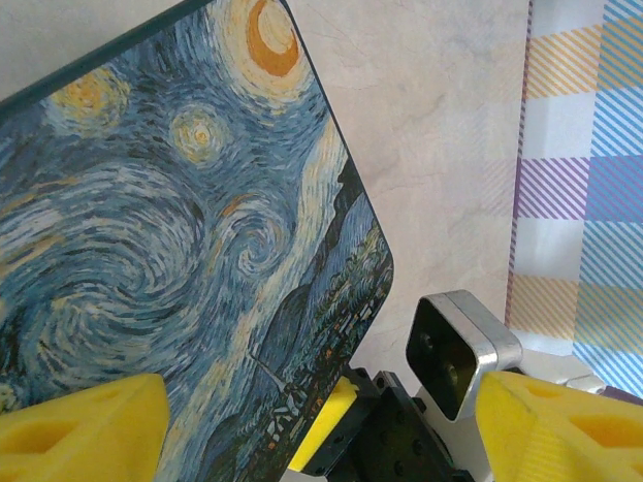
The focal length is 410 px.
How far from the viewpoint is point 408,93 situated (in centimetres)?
31.9

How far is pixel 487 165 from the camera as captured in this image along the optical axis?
467mm

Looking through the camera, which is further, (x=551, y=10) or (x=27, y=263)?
(x=551, y=10)

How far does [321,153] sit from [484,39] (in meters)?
0.389

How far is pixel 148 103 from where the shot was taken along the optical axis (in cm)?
8.8

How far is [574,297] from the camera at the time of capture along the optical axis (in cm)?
58.2

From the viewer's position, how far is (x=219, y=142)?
10.3cm

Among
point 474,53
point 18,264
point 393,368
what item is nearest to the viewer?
point 18,264

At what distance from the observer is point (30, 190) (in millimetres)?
73

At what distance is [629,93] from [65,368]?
0.675 m

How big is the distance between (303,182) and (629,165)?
58.3 centimetres

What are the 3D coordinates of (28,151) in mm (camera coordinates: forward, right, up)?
(72, -53, 16)

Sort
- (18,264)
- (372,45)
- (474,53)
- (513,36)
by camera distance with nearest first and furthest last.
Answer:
(18,264) → (372,45) → (474,53) → (513,36)

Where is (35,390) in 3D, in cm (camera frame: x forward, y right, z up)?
(7.7, -5.6, -2.9)

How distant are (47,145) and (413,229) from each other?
11.81 inches

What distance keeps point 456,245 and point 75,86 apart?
391 mm

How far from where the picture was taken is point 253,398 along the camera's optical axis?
0.122m

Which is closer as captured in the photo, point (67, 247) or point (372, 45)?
point (67, 247)

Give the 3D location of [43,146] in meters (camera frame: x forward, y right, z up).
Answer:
(0.074, -0.051, 0.018)

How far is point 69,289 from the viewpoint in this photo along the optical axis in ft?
0.264

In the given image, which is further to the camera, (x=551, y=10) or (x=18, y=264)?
(x=551, y=10)

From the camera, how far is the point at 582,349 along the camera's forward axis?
22.79 inches

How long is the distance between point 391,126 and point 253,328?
228mm
